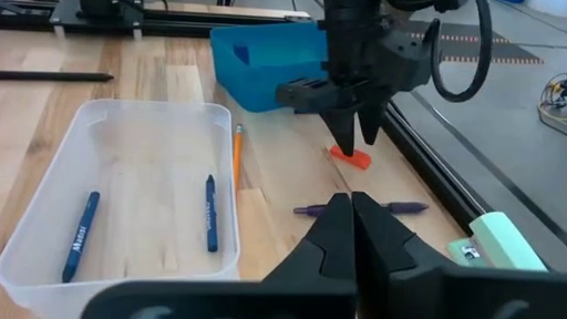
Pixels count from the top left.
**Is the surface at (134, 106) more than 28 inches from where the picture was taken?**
No.

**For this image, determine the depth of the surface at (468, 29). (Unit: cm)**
388.2

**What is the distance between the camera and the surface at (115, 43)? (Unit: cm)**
56.1

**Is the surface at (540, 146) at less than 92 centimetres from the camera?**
No.

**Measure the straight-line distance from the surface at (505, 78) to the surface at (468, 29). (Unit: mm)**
1199

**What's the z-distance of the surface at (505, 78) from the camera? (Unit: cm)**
297.2

